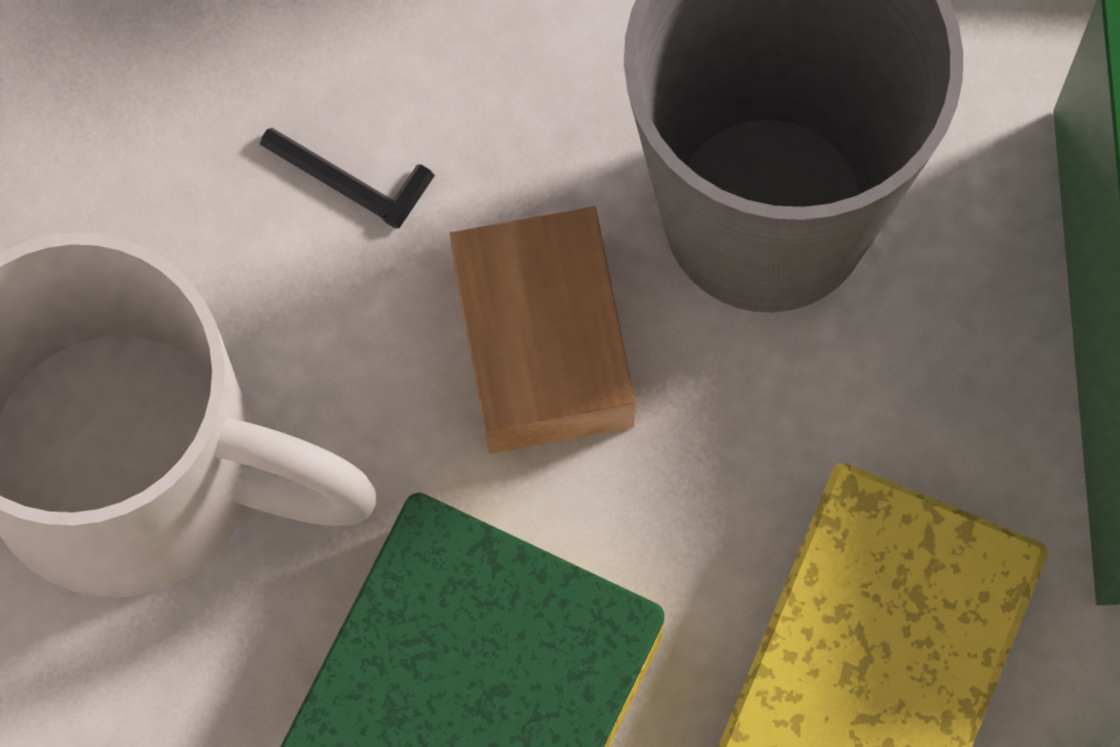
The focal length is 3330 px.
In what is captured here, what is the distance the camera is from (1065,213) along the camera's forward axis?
0.870 m

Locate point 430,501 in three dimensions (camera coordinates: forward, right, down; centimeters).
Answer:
(82.7, -3.2, 3.2)

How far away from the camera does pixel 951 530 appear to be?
823 millimetres

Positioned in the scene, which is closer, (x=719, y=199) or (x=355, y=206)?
(x=719, y=199)

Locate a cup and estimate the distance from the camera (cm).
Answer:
(786,132), 87.9 cm

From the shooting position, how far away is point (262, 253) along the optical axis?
87.5 centimetres

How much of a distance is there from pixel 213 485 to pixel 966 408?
19.8cm

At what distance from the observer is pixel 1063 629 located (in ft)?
2.777

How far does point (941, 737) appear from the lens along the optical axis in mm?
809

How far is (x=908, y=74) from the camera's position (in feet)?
2.649

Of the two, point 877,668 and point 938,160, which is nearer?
point 877,668

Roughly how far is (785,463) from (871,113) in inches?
3.65

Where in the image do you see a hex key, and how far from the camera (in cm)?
(350, 183), 87.4 cm

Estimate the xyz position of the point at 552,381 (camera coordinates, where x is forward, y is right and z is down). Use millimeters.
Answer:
(840, -2, 2)

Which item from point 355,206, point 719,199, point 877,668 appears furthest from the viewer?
point 355,206

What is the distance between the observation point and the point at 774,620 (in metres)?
0.818

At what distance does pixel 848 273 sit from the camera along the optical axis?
858 millimetres

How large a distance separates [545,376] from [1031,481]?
0.422 feet

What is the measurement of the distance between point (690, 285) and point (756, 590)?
0.083 meters
